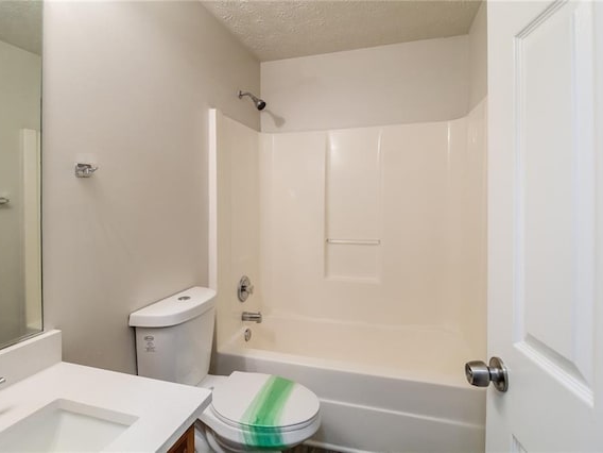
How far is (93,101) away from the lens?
109 centimetres

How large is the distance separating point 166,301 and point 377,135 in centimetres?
171

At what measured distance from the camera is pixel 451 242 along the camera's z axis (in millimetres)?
2099

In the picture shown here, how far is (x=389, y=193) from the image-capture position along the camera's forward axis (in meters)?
2.20

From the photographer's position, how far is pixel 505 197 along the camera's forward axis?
0.63 metres

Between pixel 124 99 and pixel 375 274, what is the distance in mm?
1818

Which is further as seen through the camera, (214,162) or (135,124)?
(214,162)

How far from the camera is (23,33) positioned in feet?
2.91

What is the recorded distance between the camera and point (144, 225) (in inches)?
52.1

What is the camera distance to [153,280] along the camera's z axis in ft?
4.50

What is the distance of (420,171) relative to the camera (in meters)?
2.14

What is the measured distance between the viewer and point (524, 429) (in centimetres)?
55

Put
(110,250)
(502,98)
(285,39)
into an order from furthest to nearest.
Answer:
(285,39) > (110,250) > (502,98)

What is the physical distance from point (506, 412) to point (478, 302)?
1.28 meters

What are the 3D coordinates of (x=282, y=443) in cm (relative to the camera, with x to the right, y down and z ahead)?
(-7, 77, 111)

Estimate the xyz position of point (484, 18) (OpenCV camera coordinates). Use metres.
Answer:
(1.00, -1.14, 1.72)

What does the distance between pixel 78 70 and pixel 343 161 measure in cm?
164

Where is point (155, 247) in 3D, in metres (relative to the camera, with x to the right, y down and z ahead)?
(-0.65, 0.09, 1.38)

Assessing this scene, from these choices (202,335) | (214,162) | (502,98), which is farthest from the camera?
(214,162)

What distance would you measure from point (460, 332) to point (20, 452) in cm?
214

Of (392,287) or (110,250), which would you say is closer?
(110,250)

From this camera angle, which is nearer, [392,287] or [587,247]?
[587,247]

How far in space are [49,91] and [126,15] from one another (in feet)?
1.68
